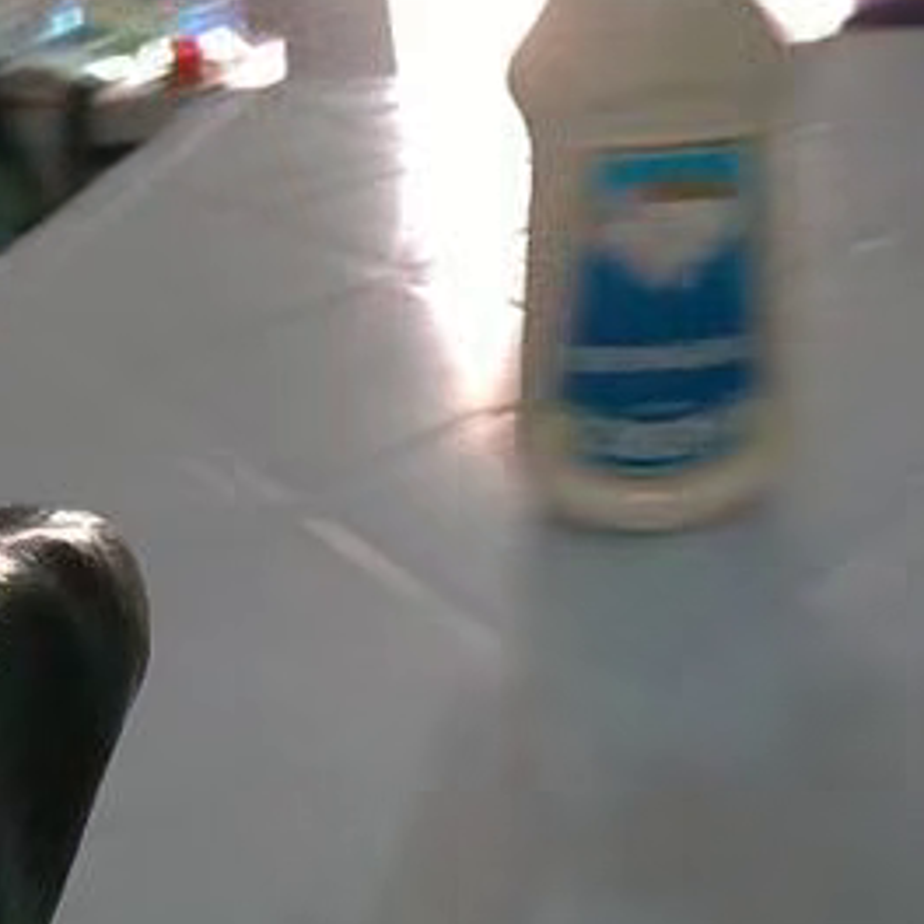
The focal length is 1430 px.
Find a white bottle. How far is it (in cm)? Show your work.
Pixel: (649, 71)
Opposite edges: (533, 161), (768, 161)
Apparent size = 768 - 533 = 235 px
Physical size ≈ 4.5 cm
Depth = focal length · physical size / apparent size = 1430 · 4.5 / 235 = 27.4 cm
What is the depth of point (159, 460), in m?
0.369
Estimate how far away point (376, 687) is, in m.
0.262
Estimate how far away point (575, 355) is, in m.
0.289
